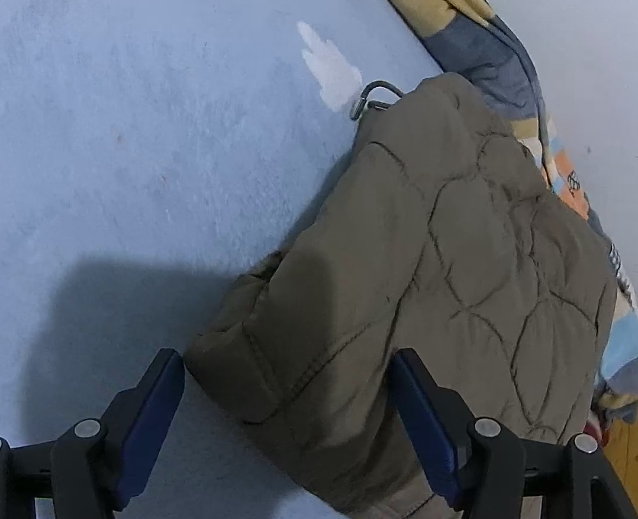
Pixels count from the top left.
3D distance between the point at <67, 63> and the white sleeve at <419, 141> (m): no white sleeve visible
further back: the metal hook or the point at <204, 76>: metal hook
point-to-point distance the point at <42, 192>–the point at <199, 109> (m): 0.091
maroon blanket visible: false
